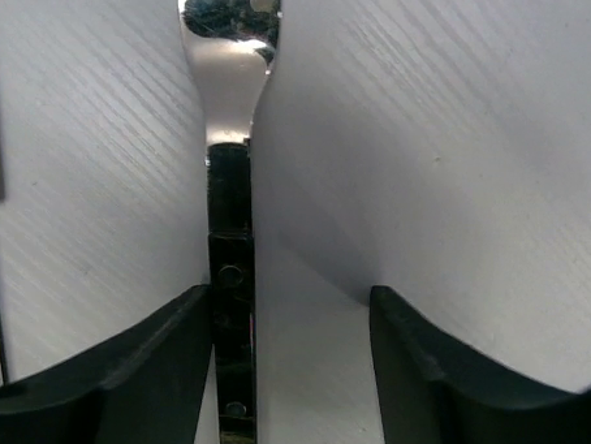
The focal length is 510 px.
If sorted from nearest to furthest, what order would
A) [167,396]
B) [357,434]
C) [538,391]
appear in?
[538,391], [167,396], [357,434]

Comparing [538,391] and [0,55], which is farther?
[0,55]

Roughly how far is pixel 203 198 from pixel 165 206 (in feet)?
0.04

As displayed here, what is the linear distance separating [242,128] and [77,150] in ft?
0.14

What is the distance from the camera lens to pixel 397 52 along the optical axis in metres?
0.13

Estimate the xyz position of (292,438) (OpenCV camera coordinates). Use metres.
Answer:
(-0.001, 0.073, 0.168)

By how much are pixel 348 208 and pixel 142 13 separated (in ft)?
0.23

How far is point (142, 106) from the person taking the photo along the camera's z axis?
13.1 cm

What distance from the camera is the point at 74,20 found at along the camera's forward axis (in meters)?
0.12

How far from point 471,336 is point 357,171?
6.5 centimetres

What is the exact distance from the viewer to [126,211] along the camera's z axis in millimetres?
141

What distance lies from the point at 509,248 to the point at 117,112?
0.372ft

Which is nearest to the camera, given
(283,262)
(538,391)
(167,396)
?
(538,391)

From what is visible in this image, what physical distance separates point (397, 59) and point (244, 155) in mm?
46

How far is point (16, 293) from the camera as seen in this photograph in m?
0.15

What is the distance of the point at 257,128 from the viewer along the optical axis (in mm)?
133

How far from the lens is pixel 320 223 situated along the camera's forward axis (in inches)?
5.59

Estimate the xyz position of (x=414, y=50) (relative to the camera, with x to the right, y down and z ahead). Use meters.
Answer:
(0.030, -0.043, 0.126)

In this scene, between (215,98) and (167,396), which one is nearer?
(167,396)

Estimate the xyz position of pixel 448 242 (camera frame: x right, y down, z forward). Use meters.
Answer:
(0.044, 0.006, 0.144)

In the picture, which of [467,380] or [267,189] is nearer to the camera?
[467,380]

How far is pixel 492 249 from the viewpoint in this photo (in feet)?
0.47

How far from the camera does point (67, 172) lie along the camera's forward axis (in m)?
0.14
